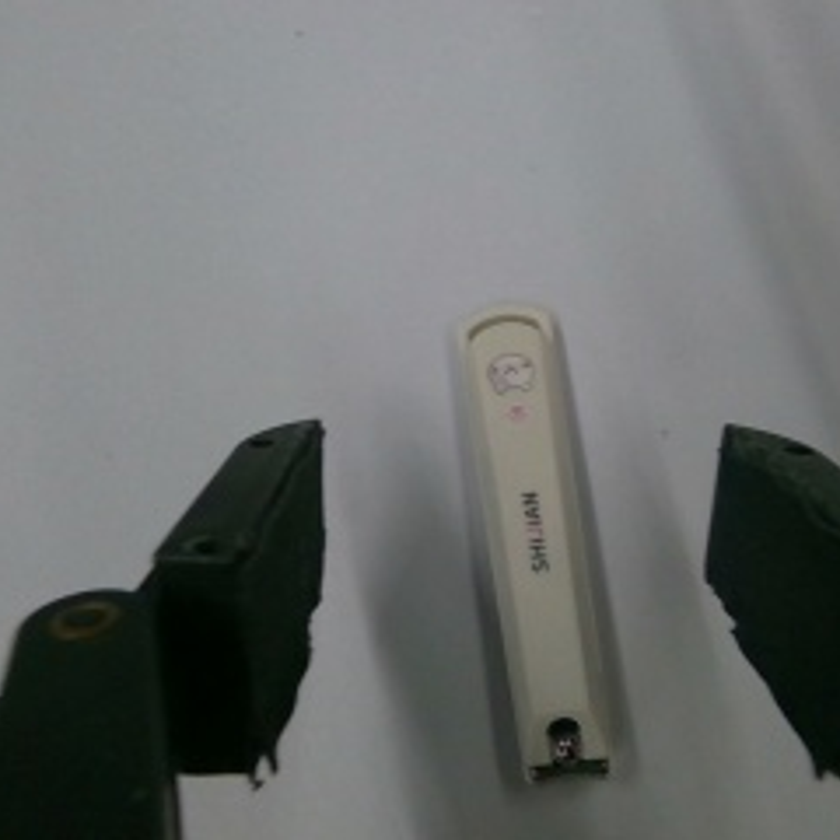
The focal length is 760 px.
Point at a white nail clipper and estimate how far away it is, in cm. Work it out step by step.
Pixel: (519, 411)
Edges: (506, 305), (563, 774)
Size in the image = √((563 − 506)² + (774 − 305)²) = 472 px
Actual size ≈ 7.2 cm
Distance = focal length × actual size ÷ size in the image = 760 × 7.2 ÷ 472 = 11.6 cm
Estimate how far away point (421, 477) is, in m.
0.123
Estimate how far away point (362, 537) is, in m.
0.122
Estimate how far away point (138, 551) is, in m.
0.125
